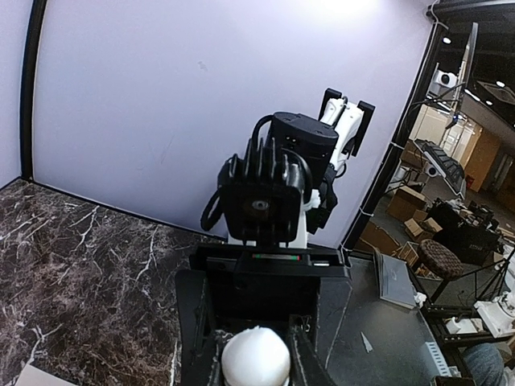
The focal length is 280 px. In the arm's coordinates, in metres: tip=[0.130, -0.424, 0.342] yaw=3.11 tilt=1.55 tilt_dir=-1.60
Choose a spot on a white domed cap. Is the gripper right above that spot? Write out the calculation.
White domed cap: at (256, 355)
Spot straight below the gripper: below the picture
Error right in the picture ≈ -0.005 m
Error up in the picture ≈ -0.017 m, ignoring height (the point only appears above the landing spot because of the viewpoint)
Picture right, in the arm's axes = (cos(yaw), sin(yaw)) = (cos(3.11), sin(3.11)) = (-1.000, 0.032)
Picture up, in the arm's axes = (-sin(yaw), cos(yaw)) = (-0.032, -1.000)
Move = error right * picture right + error up * picture up = -0.005 * (-1.000, 0.032) + (-0.017) * (-0.032, -1.000) = (0.006, 0.017) m
Target = tip + move = (0.130, -0.424) + (0.006, 0.017) = (0.136, -0.407) m
Distance to move = sqrt(0.006^2 + 0.017^2) = 0.018 m
Lined up (within 0.02 m)? 0.018 < 0.02, so yes
